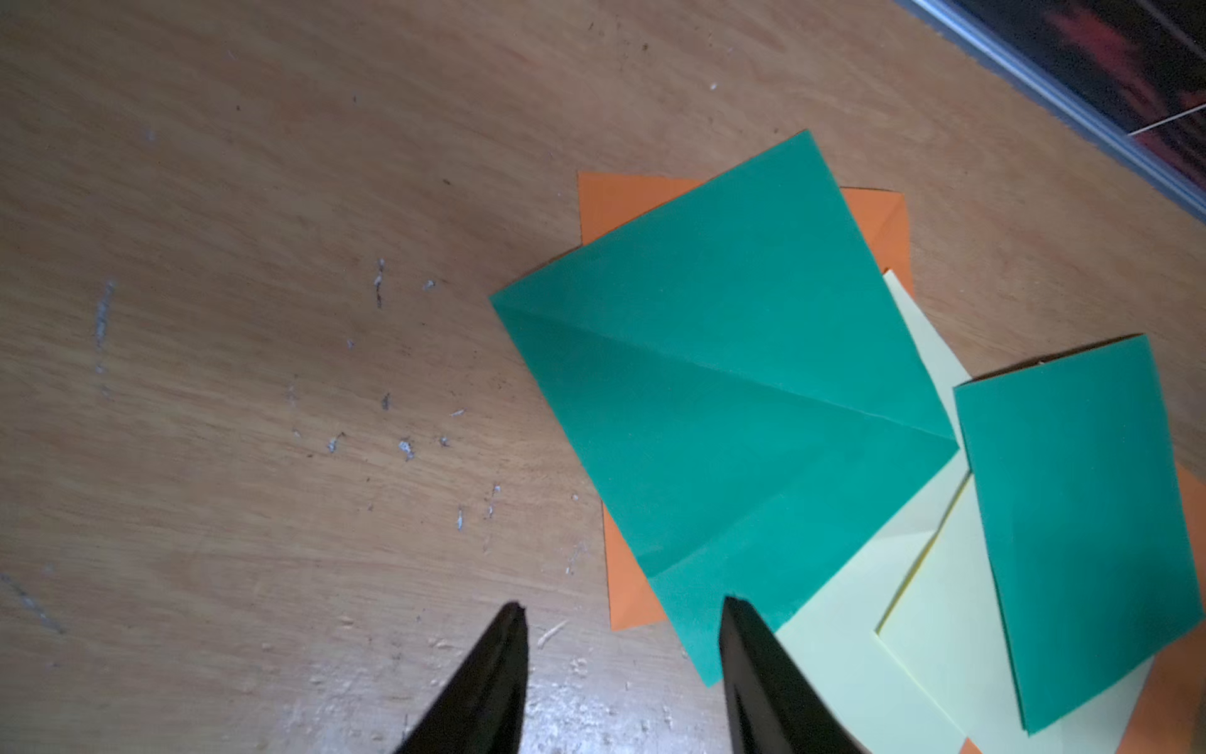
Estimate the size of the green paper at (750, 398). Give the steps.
Actual size ≈ 19.1 cm
Endpoints: (647, 213), (843, 563)
Size in the image = sqrt((843 - 647)^2 + (563 - 213)^2) = 401 px
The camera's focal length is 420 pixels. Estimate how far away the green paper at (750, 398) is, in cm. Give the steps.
Depth = focal length * actual size / size in the image = 420 * 19.1 / 401 = 20.0 cm
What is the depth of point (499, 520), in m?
0.174
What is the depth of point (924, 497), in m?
0.235
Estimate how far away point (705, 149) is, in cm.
21.2
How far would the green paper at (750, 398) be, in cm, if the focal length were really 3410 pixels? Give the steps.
Depth = focal length * actual size / size in the image = 3410 * 19.1 / 401 = 162.4 cm
